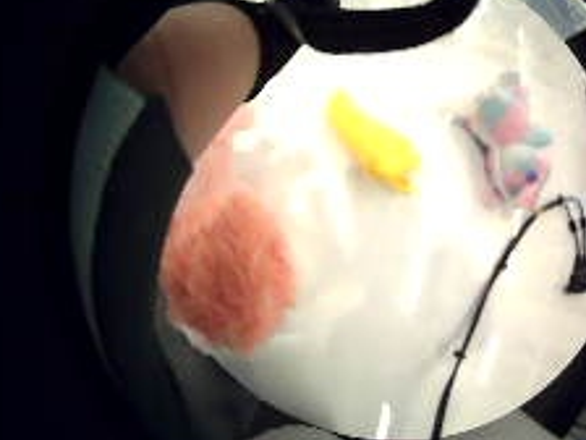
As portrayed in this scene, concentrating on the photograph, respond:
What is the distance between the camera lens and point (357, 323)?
19.0 centimetres

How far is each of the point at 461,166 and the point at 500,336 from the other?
0.235m

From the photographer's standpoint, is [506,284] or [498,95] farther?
[506,284]

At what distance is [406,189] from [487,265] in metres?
0.136

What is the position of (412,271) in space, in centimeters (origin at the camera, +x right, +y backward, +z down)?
(11.0, -18.2, 5.3)

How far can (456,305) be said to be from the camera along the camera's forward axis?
171 millimetres

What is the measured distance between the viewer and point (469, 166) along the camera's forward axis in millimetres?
172

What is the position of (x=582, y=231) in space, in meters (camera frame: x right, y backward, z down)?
(0.458, -0.113, 0.047)

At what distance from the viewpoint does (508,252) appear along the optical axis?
0.504 ft

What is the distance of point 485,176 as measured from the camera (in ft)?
0.547

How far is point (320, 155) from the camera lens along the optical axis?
0.203 metres

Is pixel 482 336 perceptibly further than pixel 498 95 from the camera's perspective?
Yes

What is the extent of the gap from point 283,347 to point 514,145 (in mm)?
306

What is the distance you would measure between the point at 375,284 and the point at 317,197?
0.318 feet

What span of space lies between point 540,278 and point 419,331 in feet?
0.670

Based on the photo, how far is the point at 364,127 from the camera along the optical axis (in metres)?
0.167

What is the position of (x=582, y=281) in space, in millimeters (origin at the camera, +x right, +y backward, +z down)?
(418, -99, 135)

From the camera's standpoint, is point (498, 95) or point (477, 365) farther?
point (477, 365)

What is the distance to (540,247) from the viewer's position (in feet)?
0.482

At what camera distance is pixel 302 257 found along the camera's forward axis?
202 mm

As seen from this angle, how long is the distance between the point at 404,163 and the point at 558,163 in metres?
0.320
